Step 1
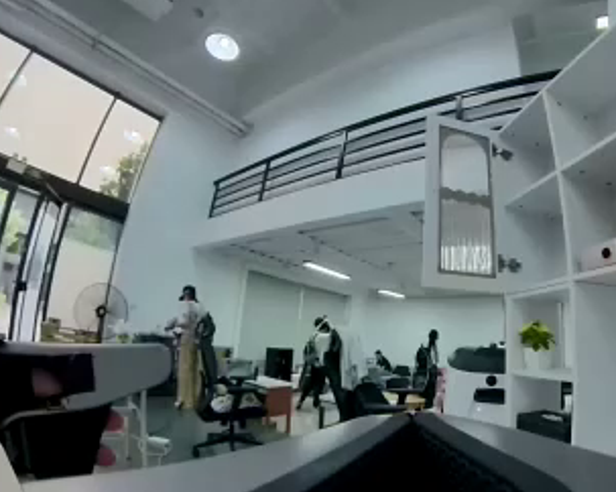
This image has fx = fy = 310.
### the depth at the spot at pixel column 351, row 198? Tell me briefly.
Estimated at 11.0ft.

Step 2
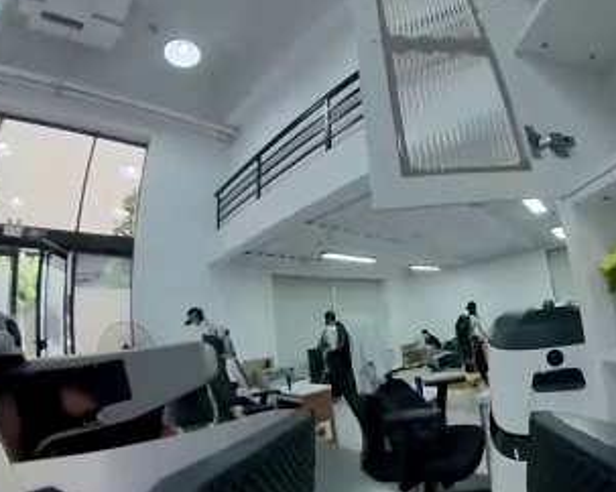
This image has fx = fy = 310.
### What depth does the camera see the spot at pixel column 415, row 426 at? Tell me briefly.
Looks like 3.5ft.

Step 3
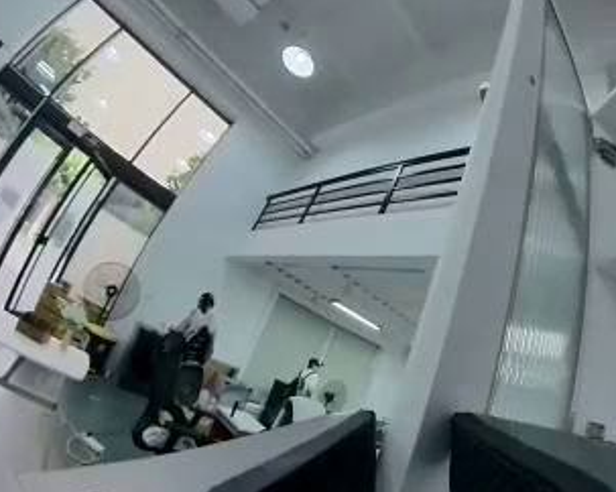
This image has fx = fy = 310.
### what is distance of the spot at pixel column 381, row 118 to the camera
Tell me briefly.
About 15.1ft.

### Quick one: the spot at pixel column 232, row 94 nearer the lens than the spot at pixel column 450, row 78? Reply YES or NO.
NO

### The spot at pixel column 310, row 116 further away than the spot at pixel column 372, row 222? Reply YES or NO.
YES

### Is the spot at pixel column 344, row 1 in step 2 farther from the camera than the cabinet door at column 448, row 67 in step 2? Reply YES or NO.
YES

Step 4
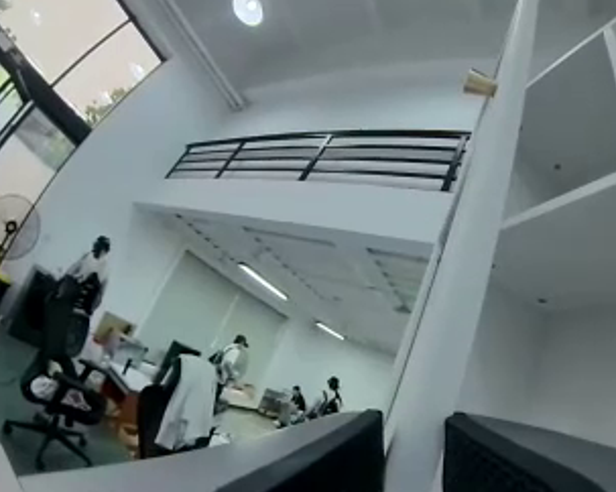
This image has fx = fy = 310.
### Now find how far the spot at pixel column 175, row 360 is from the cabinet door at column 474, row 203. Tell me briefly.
About 5.3ft.

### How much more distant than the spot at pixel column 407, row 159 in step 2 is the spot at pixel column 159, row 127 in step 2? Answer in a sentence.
It's 16.8ft deeper.

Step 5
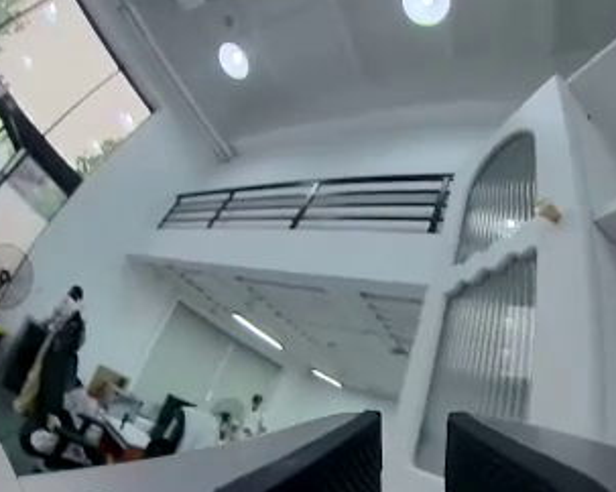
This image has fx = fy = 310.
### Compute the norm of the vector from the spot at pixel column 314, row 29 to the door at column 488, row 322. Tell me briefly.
16.8ft

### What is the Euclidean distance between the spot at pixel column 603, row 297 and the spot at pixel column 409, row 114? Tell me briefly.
About 13.8ft apart.

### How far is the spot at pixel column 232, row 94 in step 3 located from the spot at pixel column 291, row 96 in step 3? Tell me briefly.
Somewhere around 3.5ft.

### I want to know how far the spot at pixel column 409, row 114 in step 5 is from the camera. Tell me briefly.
Looks like 12.5ft.

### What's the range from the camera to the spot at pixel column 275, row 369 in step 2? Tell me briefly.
Somewhere near 18.3ft.

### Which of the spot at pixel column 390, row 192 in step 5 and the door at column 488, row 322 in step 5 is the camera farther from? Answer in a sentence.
The spot at pixel column 390, row 192 in step 5, it's more distant.

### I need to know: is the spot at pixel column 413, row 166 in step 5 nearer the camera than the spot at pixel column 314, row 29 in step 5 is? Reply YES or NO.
YES

